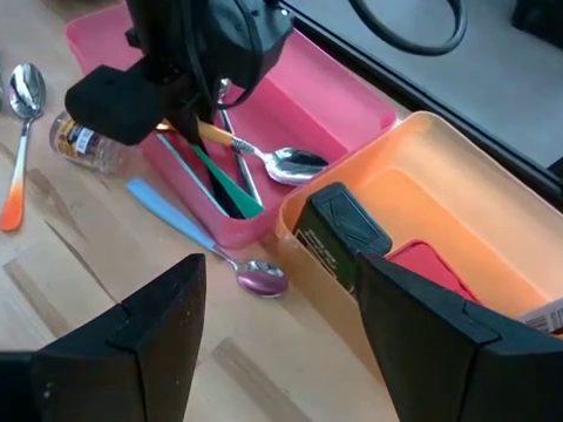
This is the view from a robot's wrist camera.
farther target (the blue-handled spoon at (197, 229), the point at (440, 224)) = the point at (440, 224)
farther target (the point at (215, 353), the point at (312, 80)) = the point at (312, 80)
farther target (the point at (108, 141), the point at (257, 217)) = the point at (108, 141)
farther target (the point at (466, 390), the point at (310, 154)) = the point at (310, 154)
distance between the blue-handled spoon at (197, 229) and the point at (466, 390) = 26.0 cm
